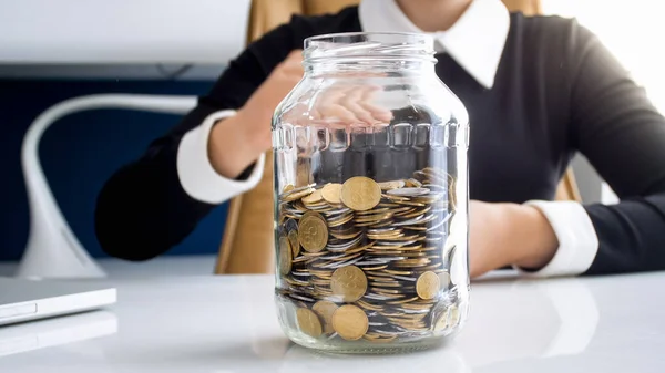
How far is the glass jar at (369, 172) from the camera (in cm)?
34.5
